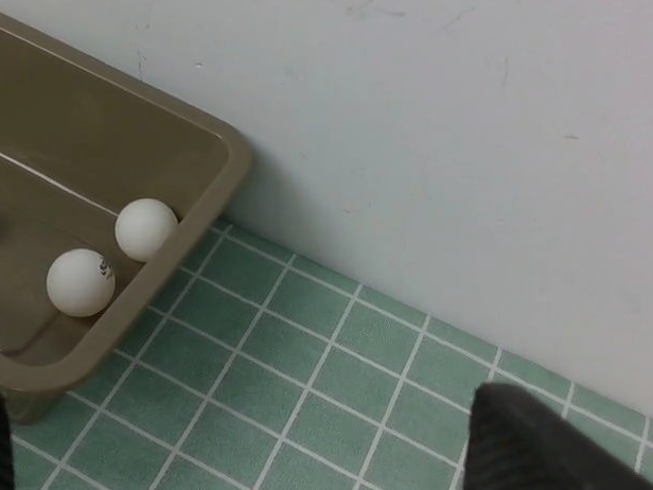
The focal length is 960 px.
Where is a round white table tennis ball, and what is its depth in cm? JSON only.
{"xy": [78, 273], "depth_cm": 55.2}
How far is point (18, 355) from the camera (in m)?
0.548
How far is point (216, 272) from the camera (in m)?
0.618
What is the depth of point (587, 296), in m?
0.564
